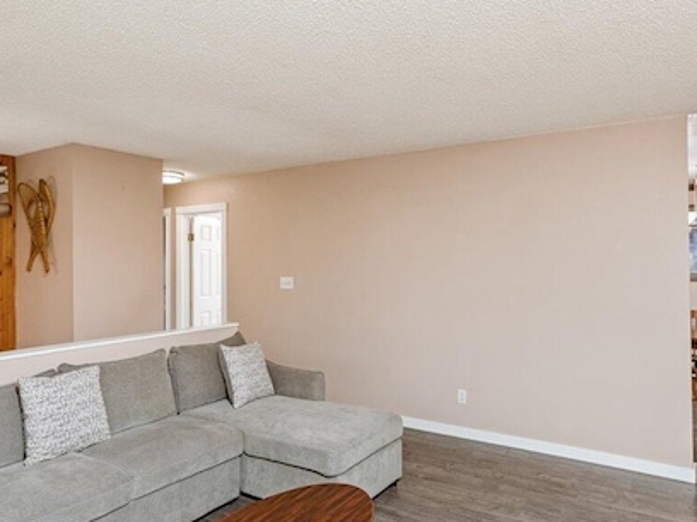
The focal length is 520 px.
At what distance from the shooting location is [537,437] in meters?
3.97

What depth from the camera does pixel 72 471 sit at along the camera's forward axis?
2435 millimetres

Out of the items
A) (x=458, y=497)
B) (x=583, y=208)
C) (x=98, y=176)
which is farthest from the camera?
(x=98, y=176)

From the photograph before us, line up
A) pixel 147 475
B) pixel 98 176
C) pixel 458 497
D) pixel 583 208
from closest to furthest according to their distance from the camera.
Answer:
pixel 147 475 < pixel 458 497 < pixel 583 208 < pixel 98 176

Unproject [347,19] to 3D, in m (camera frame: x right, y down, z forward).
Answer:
(0.00, -0.97, 2.18)

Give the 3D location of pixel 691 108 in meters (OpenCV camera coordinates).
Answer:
(2.15, -0.95, 3.30)

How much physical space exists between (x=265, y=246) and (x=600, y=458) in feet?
12.0

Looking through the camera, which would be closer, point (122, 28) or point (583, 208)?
point (122, 28)

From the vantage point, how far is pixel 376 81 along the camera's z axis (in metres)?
2.90

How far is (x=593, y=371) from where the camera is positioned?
377cm

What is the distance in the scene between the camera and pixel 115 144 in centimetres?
440

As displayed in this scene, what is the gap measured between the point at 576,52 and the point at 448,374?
275cm

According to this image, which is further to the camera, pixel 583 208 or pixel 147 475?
pixel 583 208

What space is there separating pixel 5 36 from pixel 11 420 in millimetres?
1797

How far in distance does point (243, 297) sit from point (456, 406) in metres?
2.62

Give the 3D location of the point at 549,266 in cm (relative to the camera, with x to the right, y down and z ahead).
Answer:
(155, 5, 398)

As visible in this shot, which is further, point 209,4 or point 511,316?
point 511,316

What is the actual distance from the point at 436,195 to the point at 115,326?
9.99 feet

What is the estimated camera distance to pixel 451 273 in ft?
14.4

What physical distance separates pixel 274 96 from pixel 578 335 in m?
2.73

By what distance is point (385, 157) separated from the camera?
481cm

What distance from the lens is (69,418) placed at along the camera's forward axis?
8.99ft

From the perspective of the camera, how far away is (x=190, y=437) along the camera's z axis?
9.57ft
